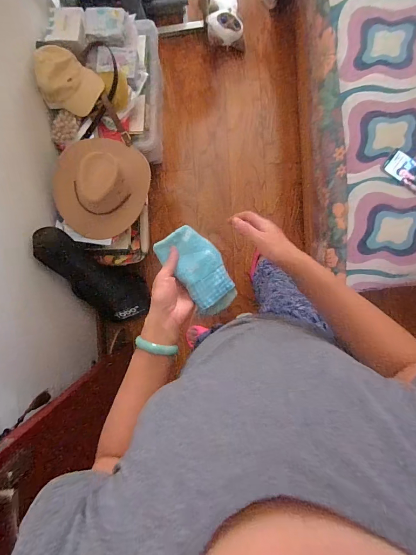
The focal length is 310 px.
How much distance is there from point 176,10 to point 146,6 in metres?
0.135

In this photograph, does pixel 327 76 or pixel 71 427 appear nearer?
pixel 71 427

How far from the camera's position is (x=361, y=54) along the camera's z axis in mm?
928

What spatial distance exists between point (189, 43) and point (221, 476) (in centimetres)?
163.6

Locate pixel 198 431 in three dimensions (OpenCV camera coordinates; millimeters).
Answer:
(-10, 139, 286)

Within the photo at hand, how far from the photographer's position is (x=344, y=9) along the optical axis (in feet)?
2.983

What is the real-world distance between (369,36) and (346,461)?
1.160m

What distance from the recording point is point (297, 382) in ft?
0.976

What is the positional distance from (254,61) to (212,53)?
195mm

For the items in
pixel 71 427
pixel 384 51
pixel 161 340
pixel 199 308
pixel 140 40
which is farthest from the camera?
pixel 140 40

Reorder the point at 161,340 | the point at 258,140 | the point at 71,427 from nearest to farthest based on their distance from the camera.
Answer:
1. the point at 161,340
2. the point at 71,427
3. the point at 258,140

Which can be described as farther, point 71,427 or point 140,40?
point 140,40

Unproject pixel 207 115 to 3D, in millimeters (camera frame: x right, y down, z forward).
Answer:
(-7, -755, 1416)

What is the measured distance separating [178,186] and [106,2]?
0.769m

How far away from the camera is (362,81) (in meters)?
0.939

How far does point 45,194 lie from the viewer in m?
1.010

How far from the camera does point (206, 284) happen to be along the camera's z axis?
0.524 meters

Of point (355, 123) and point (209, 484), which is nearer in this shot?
point (209, 484)

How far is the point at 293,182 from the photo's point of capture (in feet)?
4.590

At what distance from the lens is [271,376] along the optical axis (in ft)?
1.041

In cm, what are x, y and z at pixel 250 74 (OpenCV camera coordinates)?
(18.8, -93.0, 139.4)

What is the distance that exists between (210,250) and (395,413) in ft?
1.200

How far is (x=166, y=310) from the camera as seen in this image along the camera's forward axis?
471 millimetres
